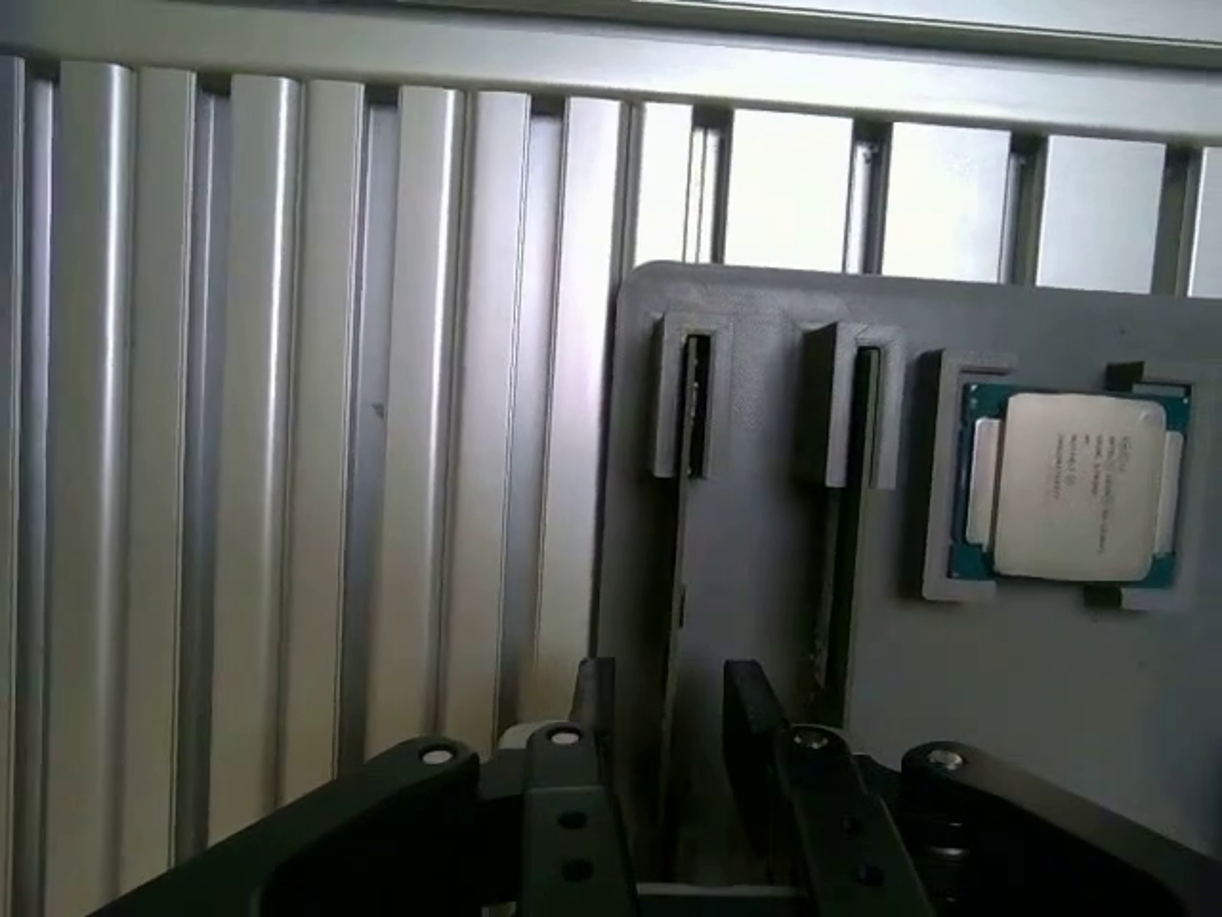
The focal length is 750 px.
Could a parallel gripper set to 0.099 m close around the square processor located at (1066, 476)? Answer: yes
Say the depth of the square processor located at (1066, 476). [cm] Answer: That's 16.8 cm.
